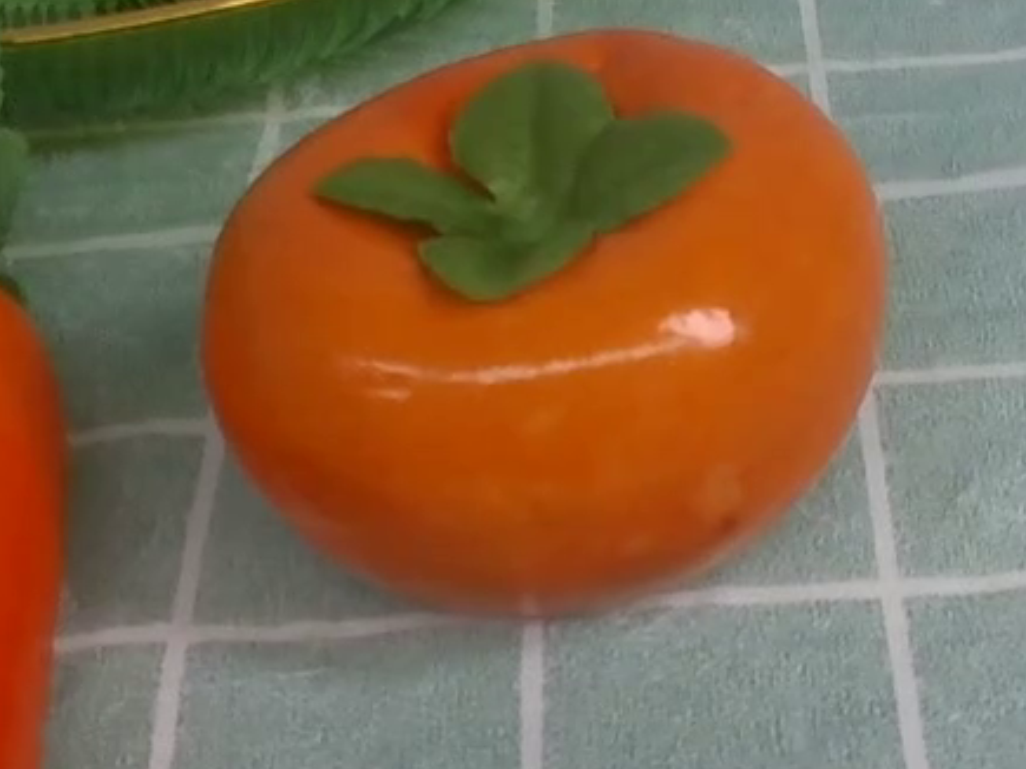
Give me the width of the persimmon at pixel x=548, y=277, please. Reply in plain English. To fit around the persimmon at pixel x=548, y=277, the fingers should spread 0.087 meters.
